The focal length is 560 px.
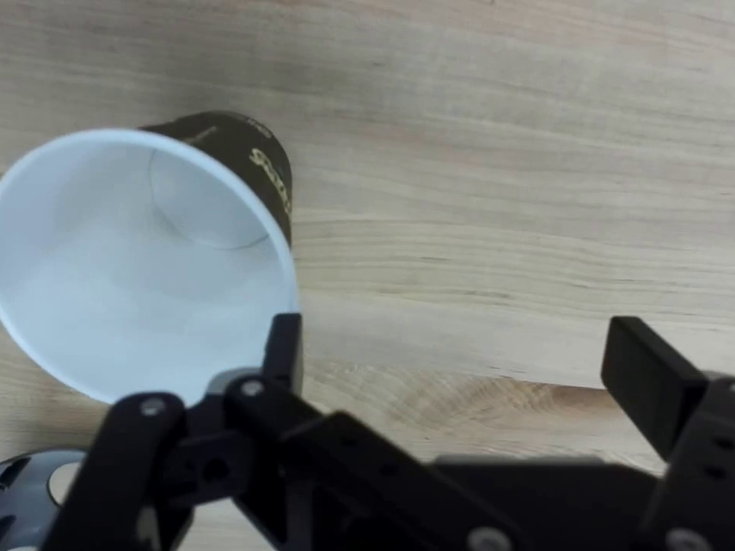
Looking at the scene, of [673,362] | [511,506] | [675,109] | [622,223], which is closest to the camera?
[511,506]

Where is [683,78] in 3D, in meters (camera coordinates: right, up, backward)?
(0.131, 0.082, -0.237)

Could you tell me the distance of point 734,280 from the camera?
27.8cm

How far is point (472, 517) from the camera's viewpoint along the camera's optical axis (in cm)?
7.3

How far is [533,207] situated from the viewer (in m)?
0.261

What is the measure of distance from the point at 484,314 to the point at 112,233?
0.579ft

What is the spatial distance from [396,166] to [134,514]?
197 millimetres

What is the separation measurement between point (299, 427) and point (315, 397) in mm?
215

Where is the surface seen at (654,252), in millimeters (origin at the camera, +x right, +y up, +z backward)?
(136, 11, -271)

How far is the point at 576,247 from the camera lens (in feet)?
0.886

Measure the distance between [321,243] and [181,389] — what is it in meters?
0.108

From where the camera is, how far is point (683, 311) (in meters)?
0.286

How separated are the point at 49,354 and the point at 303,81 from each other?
0.472 ft

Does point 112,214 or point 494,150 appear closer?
point 112,214

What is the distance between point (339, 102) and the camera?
240 millimetres

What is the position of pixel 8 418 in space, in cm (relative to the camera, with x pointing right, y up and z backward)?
(-20.5, -8.2, -31.5)

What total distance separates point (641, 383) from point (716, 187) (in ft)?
0.525

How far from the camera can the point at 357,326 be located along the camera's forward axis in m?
0.288

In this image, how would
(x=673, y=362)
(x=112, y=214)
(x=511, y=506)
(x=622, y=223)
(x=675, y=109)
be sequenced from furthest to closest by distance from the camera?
(x=622, y=223) > (x=675, y=109) > (x=112, y=214) > (x=673, y=362) > (x=511, y=506)

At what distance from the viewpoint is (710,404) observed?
0.111 metres

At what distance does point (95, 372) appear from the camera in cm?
17.4

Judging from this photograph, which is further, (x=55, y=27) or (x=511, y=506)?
(x=55, y=27)

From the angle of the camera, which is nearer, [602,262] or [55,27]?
[55,27]
